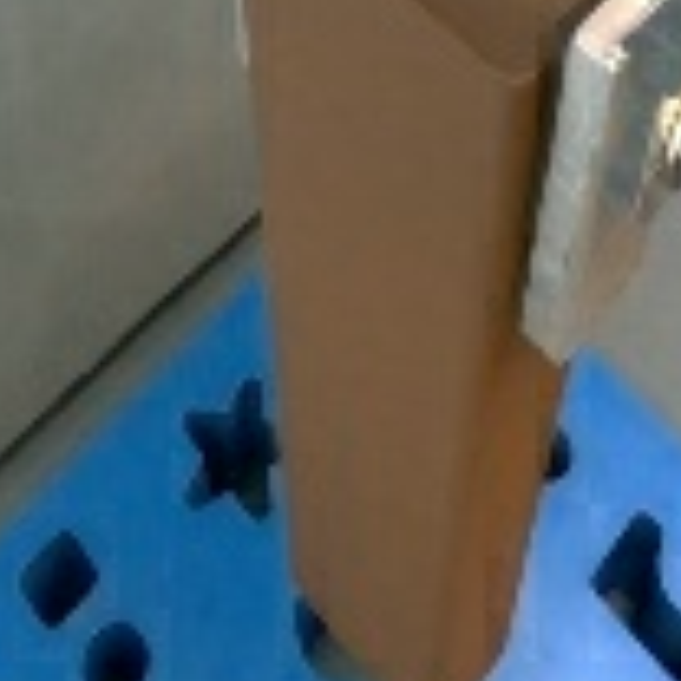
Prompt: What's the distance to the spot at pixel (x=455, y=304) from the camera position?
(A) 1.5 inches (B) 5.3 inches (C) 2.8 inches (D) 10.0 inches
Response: B

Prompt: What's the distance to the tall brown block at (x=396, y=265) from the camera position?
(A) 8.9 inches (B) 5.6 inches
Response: B

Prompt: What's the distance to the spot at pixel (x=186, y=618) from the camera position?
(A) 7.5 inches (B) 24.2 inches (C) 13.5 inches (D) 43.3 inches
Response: C

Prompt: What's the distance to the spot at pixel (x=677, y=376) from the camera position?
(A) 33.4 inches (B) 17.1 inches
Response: B

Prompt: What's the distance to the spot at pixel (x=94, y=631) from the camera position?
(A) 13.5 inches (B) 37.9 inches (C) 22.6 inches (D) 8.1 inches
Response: A

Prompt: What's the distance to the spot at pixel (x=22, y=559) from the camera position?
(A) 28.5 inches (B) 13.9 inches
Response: B

